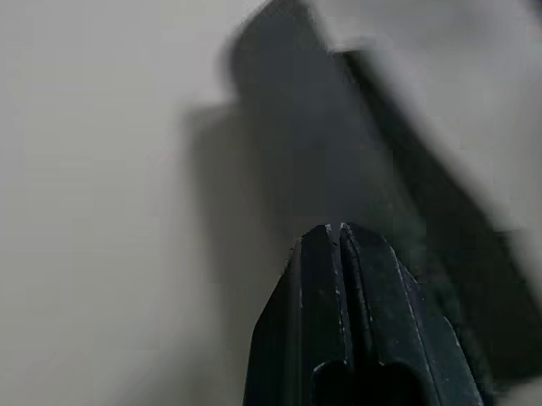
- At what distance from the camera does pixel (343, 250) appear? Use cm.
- Approximately 8.2 centimetres
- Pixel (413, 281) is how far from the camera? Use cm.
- Approximately 7.1 centimetres
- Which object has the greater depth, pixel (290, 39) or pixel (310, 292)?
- Pixel (290, 39)
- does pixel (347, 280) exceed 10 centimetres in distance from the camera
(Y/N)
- N
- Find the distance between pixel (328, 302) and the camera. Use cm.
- Approximately 6.6 centimetres
